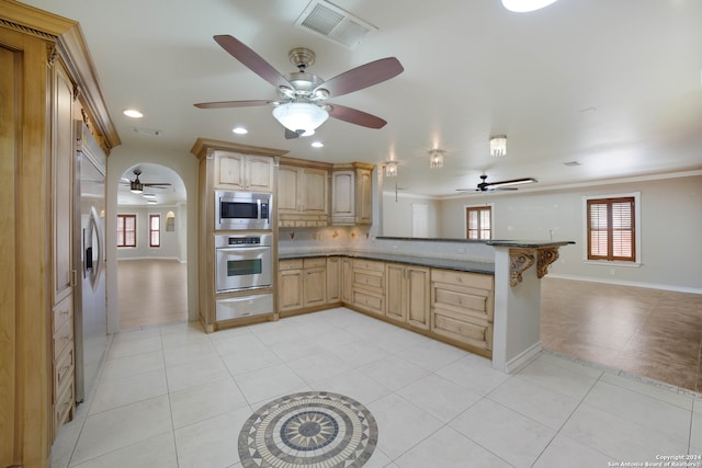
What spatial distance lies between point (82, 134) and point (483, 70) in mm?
2873

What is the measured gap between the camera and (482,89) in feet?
7.58

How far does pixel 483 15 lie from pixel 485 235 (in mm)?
8811

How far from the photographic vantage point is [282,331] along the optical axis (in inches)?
146

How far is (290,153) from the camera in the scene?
428cm

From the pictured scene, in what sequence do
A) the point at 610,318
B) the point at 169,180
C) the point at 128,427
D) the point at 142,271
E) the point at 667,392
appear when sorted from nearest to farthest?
the point at 128,427
the point at 667,392
the point at 610,318
the point at 169,180
the point at 142,271

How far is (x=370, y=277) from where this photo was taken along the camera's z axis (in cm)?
428

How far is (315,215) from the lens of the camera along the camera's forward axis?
4719 mm

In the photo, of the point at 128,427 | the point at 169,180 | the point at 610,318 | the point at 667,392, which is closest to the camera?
the point at 128,427

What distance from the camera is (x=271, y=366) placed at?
277 cm

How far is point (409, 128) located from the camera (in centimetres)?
324

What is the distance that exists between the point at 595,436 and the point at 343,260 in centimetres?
345

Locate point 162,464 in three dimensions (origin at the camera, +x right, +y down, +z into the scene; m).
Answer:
(-1.04, 1.27, 1.62)

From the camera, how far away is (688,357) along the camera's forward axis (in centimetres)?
291

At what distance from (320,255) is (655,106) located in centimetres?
402

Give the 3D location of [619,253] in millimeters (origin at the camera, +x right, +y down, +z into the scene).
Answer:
(6113, 450, 6695)

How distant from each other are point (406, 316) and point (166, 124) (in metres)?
3.46

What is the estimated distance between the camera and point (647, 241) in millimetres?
6246

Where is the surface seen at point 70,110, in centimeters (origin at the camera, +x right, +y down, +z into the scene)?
(-181, -80, 190)

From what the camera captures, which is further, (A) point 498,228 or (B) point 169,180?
(A) point 498,228

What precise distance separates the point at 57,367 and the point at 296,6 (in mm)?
2375

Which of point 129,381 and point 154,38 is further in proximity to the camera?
point 129,381

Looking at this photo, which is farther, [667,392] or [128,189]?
[128,189]
